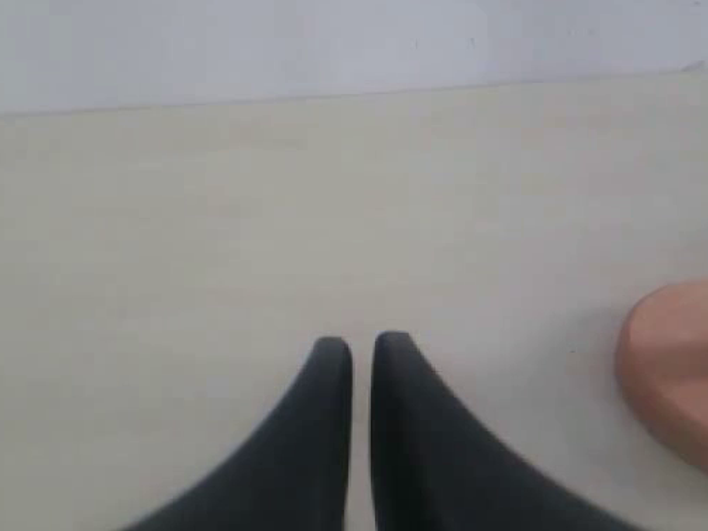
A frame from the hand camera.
<question>checking depth order, the surface at (x=413, y=247) or the surface at (x=704, y=417) nearer the camera?</question>
<answer>surface at (x=704, y=417)</answer>
<question>What's the difference between how far the surface at (x=62, y=266) is and how far the surface at (x=115, y=510) is from the camera? I need it in m. No need to be exact.</question>
<answer>0.15</answer>
<question>What's the depth of the surface at (x=72, y=438) in this frame? I need it in m. No need to be exact.</question>
<answer>0.33</answer>
<question>Need depth of the surface at (x=153, y=454) from the camera. I need it in m. No need to be exact.</question>
<answer>0.32</answer>
<question>Checking: how far is the surface at (x=666, y=308) from my camera right now? I need it in m. No need to be exact.</question>
<answer>0.35</answer>
